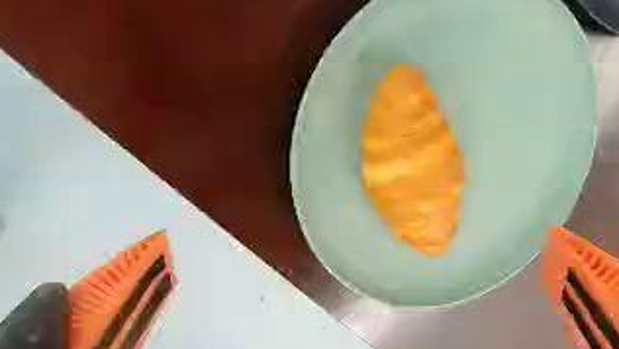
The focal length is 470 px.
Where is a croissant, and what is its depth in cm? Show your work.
Pixel: (410, 153)
Edges: (412, 67), (412, 246)
Apparent span = 246 - 67 = 179 px
Physical span ~ 12.2 cm
Distance from the camera = focal length * physical span / apparent span = 470 * 12.2 / 179 = 32.0 cm
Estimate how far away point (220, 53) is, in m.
0.278
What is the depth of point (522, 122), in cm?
36.7
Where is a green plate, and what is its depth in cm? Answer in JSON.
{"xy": [498, 46], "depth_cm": 33.8}
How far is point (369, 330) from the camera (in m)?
0.377
